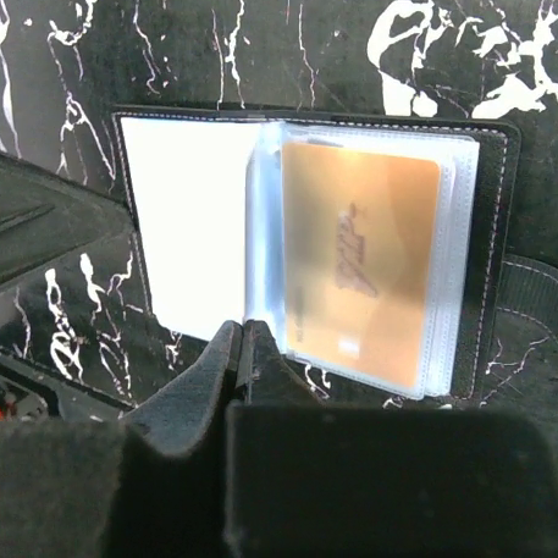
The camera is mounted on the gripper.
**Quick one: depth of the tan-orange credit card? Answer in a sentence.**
I'd say 17.9 centimetres.

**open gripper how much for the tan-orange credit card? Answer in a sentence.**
I'd say 5.2 centimetres.

